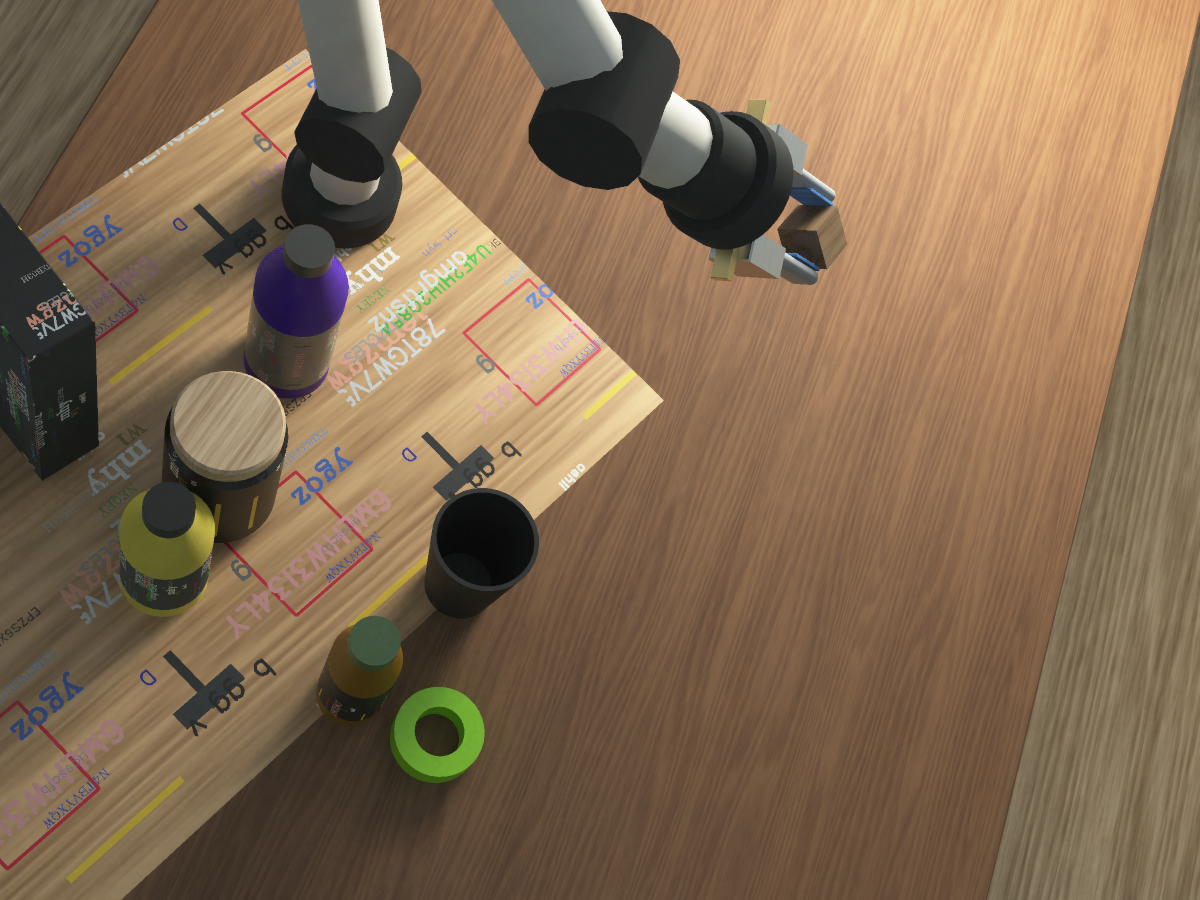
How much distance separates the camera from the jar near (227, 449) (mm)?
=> 1007
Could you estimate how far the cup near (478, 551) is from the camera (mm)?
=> 1138
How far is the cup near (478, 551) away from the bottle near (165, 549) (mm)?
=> 226
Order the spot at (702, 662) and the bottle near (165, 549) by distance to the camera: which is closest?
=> bottle near (165, 549)
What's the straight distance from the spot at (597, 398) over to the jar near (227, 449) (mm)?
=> 308
